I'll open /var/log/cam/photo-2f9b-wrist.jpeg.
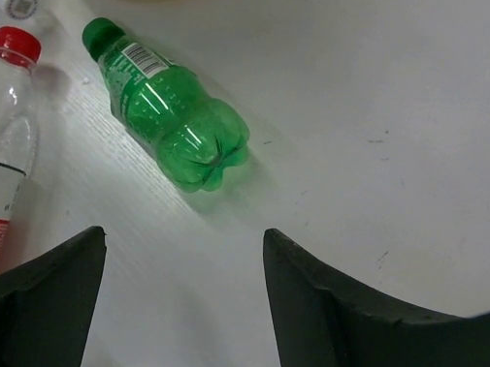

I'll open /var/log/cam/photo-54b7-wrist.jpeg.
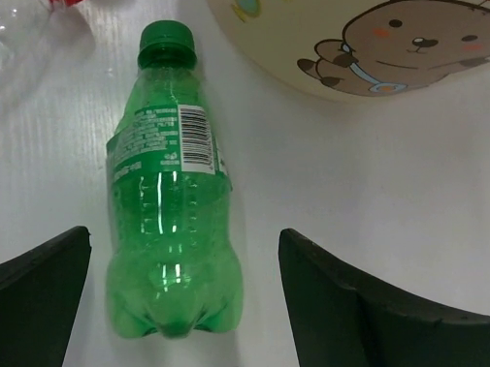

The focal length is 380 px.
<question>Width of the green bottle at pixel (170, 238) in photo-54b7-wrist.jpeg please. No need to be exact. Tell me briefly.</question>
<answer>Probably around 6 centimetres.</answer>
